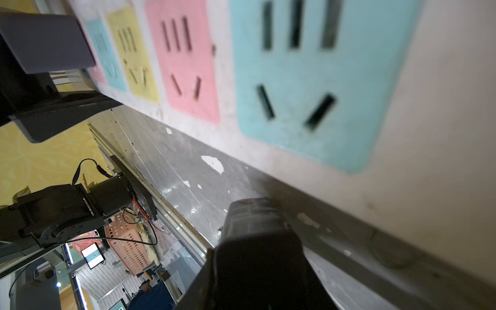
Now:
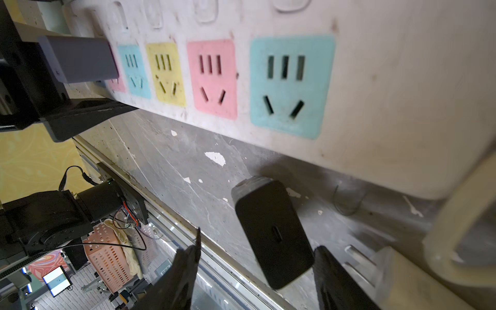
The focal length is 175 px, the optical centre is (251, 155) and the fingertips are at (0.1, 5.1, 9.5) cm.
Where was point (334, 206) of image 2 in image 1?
[371, 252]
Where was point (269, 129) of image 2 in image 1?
[268, 144]
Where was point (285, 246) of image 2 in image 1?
out of view
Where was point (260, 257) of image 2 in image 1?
out of view
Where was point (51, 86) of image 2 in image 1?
[31, 78]
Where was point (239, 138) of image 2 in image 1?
[226, 152]
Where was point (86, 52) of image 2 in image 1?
[43, 35]
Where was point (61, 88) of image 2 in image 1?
[46, 80]
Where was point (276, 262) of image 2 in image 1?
out of view
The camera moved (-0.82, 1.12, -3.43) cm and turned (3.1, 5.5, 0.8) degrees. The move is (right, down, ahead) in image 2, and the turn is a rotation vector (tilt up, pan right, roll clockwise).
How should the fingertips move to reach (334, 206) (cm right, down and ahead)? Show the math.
In image 1: (371, 252)
Lens distortion: small
Without the rotation = (371, 252) rotated by (-3.1, -5.5, -0.8) degrees = (352, 257)
Parallax in y = 257 - 206 = 51 px
Pixels from centre = 257 - 155 = 102 px
Depth = (focal length * move down - pixels from centre * move ahead) / parallax = (175 * 1.12 - 102 * (-3.43)) / 51 = (196 - (-349.86)) / 51 = 545.86 / 51 = 10.7 cm
Right of the camera: about 5.0 cm
Down from the camera: about 2.9 cm
Offset = (right, down, depth) - fingertips = (5.0, 2.9, 10.7) - (0.1, 5.1, 9.5) = (4.9, -2.2, 1.2) cm
Between the fingers? no
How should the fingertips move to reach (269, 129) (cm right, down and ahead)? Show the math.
In image 1: (268, 144)
Lens distortion: small
Without the rotation = (268, 144) rotated by (-3.1, -5.5, -0.8) degrees = (251, 153)
Parallax in y = 153 - 129 = 24 px
Pixels from centre = 153 - 155 = -2 px
Depth = (focal length * move down - pixels from centre * move ahead) / parallax = (175 * 1.12 - (-2) * (-3.43)) / 24 = (196 - 6.86) / 24 = 189.14 / 24 = 7.9 cm
Right of the camera = (x - centre x) * depth / focal length = (269 - 251) * 7.9 / 175 = 0.8 cm
Down from the camera = (y - centre y) * depth / focal length = (129 - 155) * 7.9 / 175 = -1.2 cm
Offset = (right, down, depth) - fingertips = (0.8, -1.2, 7.9) - (0.1, 5.1, 9.5) = (0.7, -6.3, -1.6) cm
Between the fingers? no
